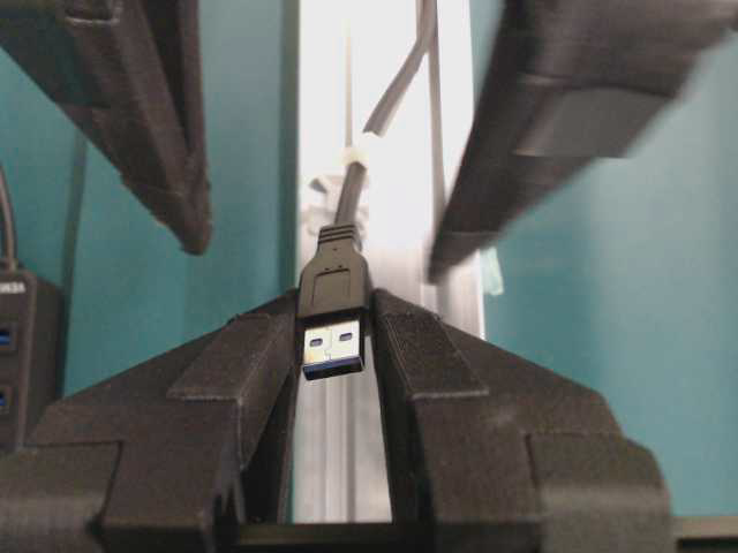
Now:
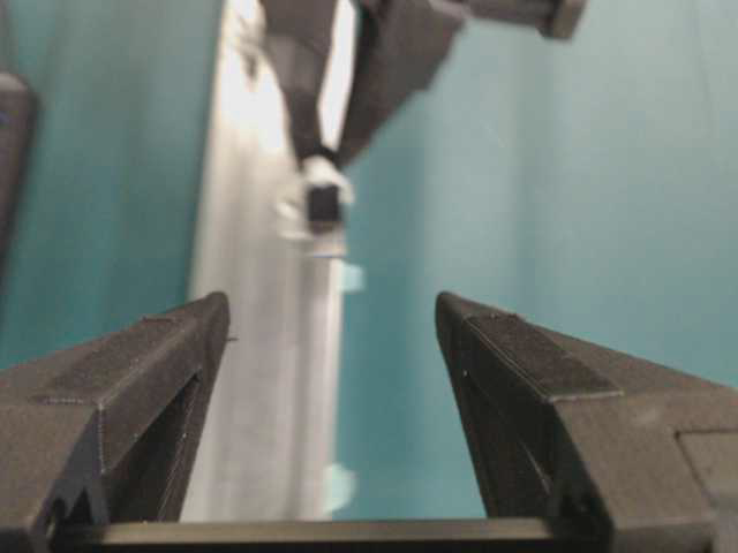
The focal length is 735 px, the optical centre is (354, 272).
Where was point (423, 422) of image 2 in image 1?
out of view
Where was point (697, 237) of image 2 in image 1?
out of view
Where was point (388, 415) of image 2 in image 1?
out of view
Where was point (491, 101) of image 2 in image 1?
[704, 250]
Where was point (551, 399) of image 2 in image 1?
on the gripper
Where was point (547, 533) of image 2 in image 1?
on the gripper
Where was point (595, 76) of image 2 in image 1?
out of view
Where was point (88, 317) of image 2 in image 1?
out of view
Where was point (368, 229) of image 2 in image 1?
hidden
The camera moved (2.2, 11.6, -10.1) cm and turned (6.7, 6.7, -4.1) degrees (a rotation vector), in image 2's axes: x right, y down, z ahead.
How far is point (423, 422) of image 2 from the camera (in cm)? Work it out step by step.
In image 1: out of view, so can't triangulate
Depth by eye ≈ 30.6 cm
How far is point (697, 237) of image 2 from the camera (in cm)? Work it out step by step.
In image 1: out of view, so can't triangulate
Depth by eye ≈ 34.9 cm
